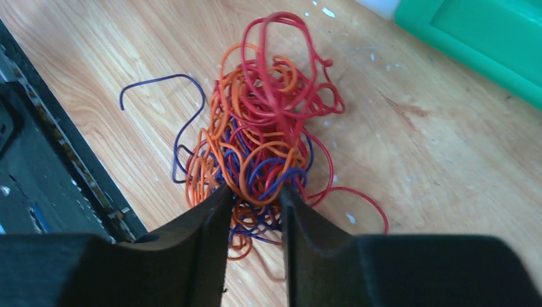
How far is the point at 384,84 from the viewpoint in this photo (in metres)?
0.156

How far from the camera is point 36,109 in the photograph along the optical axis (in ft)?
0.919

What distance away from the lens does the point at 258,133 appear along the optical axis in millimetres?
136

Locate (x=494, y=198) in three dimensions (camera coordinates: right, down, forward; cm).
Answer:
(11.7, 2.4, 14.1)

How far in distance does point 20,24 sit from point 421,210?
1.248ft

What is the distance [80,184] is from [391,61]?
279 millimetres

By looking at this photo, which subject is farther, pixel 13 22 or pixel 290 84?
pixel 13 22

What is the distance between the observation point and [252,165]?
13.4 cm

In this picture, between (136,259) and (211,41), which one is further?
(211,41)

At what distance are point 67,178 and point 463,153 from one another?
12.44 inches

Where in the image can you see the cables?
(268, 122)

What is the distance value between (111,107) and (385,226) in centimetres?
22.8

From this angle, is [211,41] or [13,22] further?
[13,22]

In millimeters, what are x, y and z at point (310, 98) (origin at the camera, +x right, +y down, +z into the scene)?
(21, -28, 141)

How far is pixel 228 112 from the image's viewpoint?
0.139m

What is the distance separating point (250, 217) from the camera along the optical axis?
137 millimetres

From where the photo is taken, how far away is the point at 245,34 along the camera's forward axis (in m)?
0.178

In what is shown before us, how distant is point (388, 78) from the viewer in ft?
0.509
